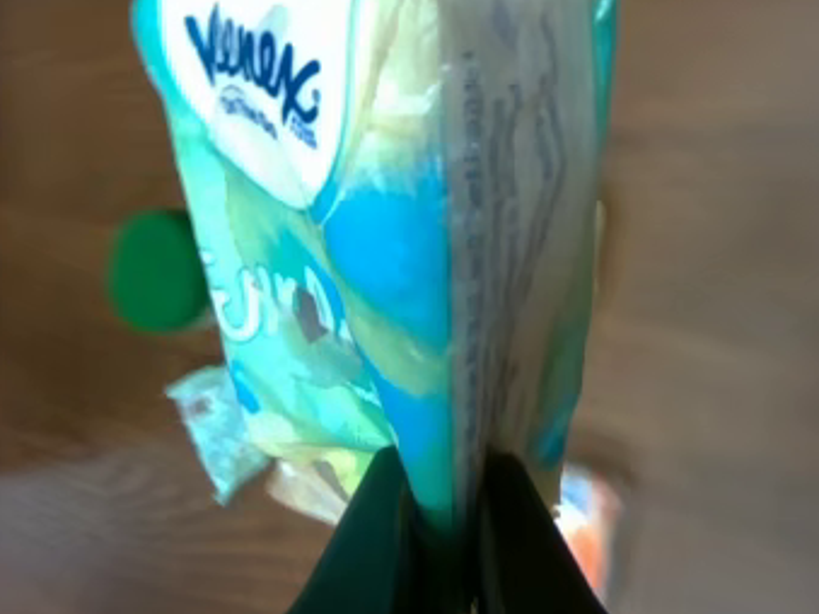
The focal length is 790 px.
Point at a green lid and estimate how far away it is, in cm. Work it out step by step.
Location: (155, 267)
Edges: (140, 216), (168, 329)
Span in the image = √((168 - 140)² + (329 - 216)²) = 116 px
Physical span ≈ 6.2 cm
Distance from the camera = focal length × physical span / span in the image = 790 × 6.2 / 116 = 42.2 cm
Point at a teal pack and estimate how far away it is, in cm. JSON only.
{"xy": [375, 49], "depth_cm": 6.3}
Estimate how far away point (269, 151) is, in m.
0.077
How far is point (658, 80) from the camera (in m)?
0.378
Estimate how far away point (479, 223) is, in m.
0.071
